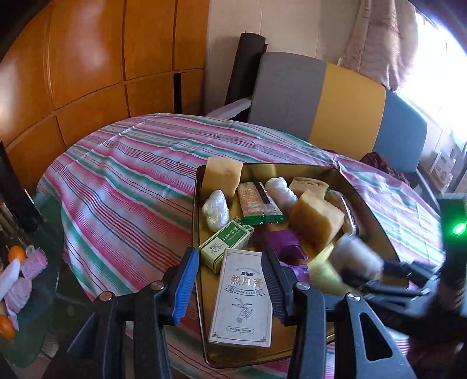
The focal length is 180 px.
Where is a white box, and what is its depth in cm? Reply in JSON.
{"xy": [242, 294], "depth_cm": 14.6}
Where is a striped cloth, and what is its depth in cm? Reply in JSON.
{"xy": [131, 181], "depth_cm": 33.1}
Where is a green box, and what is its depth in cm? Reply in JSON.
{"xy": [226, 242], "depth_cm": 20.9}
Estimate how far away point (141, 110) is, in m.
0.811
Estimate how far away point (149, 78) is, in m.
0.742
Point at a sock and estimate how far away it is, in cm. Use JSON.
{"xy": [355, 255], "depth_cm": 15.2}
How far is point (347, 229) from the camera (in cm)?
23.0
